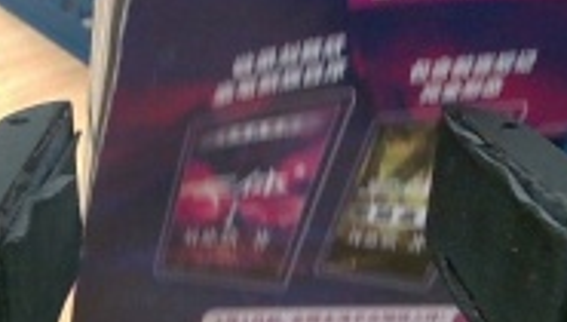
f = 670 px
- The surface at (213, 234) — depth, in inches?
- The depth is 6.7 in.
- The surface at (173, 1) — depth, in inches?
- The depth is 4.9 in.
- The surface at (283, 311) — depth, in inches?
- The depth is 7.8 in.
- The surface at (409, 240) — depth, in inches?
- The depth is 7.6 in.
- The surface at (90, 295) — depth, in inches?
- The depth is 6.8 in.
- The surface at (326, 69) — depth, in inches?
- The depth is 5.8 in.
